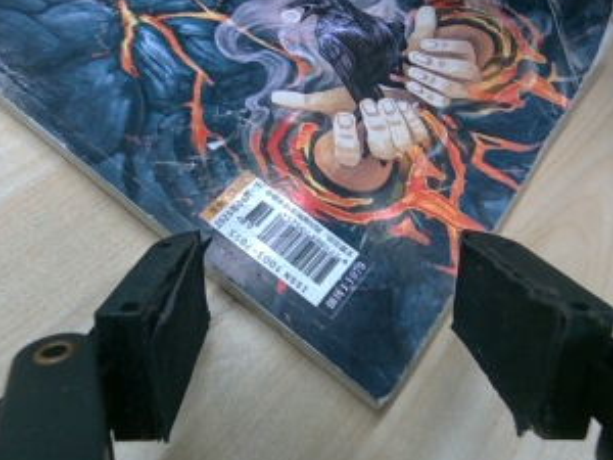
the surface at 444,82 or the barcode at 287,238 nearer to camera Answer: the barcode at 287,238
